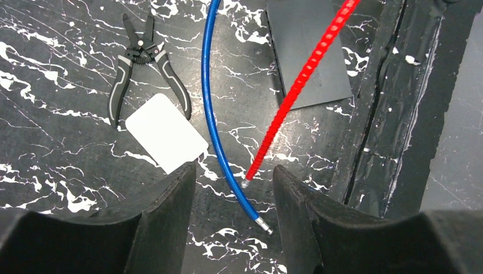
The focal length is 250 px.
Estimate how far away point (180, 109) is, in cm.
36.4
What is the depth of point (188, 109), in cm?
35.7
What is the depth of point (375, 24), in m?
0.40
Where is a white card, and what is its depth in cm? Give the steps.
Position in the image: (158, 125)
Edge pixels: (147, 151), (185, 118)
Size in pixels = √((185 − 147)² + (151 − 118)²) = 50 px
Actual size ≈ 6.9 cm
Distance = focal length × actual size ÷ size in pixels = 250 × 6.9 ÷ 50 = 34.5 cm
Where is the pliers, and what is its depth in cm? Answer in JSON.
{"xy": [143, 52], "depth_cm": 36.1}
